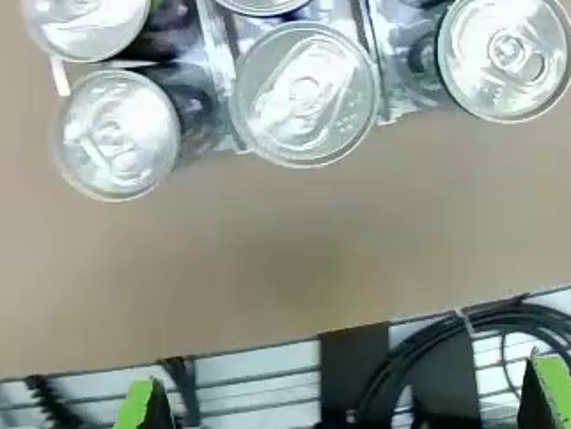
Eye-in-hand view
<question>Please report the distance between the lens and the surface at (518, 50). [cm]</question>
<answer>21.1 cm</answer>
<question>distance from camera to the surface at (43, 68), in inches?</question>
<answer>14.3 in</answer>
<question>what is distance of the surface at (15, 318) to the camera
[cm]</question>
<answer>40.2 cm</answer>
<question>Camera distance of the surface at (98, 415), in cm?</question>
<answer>58.0 cm</answer>
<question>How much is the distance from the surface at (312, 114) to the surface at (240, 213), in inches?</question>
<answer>6.5 in</answer>
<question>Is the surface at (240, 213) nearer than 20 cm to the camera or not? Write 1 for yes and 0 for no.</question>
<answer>0</answer>
